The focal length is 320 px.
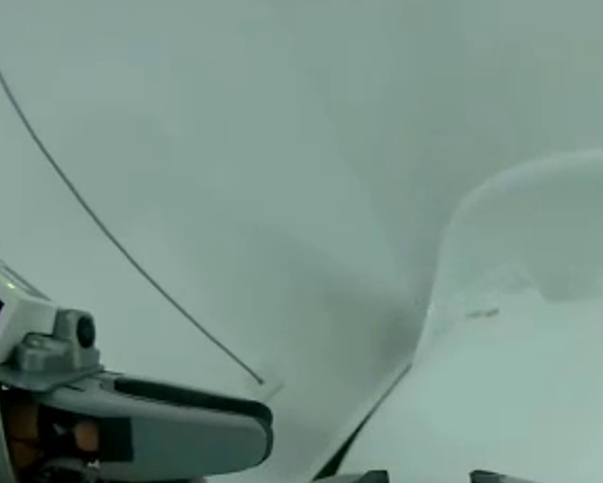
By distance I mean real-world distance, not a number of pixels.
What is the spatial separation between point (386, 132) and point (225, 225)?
0.49m

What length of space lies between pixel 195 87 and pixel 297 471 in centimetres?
103.7

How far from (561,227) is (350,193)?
734 mm

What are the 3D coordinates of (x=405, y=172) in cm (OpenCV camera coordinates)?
(27.9, -20.2, 88.1)

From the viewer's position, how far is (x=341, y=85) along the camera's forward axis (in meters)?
0.93

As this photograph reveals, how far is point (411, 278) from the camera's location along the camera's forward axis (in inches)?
41.23

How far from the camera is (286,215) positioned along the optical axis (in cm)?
91.7

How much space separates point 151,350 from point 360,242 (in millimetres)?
644

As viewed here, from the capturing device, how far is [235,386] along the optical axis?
76.3 cm

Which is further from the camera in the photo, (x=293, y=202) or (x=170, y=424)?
(x=293, y=202)

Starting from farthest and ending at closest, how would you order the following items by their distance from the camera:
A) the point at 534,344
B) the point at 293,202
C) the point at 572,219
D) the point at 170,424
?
the point at 293,202 > the point at 572,219 > the point at 534,344 > the point at 170,424

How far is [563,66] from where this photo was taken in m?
0.45

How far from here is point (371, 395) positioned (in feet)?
3.05

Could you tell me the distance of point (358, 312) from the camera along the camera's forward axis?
3.165ft

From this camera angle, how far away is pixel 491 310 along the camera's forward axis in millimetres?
382

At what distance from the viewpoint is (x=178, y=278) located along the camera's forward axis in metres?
0.76

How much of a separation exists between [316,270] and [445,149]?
18.78 inches

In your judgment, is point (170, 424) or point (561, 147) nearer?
point (170, 424)

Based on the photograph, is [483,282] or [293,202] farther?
[293,202]

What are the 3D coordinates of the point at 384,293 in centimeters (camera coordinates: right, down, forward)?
(26.3, 16.7, 102.2)

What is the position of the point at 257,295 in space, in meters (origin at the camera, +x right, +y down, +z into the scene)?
(-0.114, 0.132, 0.836)

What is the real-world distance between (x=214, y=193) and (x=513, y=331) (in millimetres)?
734

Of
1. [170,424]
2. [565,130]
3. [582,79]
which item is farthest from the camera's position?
[565,130]
